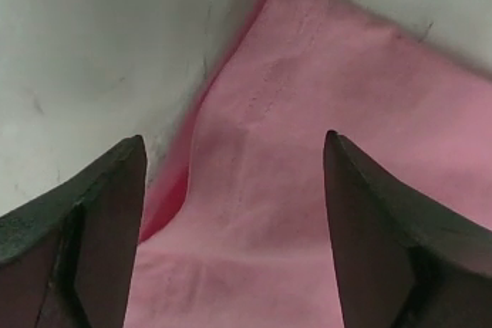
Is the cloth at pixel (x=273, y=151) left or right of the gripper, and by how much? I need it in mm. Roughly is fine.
14 mm to the right

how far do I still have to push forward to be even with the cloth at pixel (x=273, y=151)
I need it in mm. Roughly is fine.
18 mm

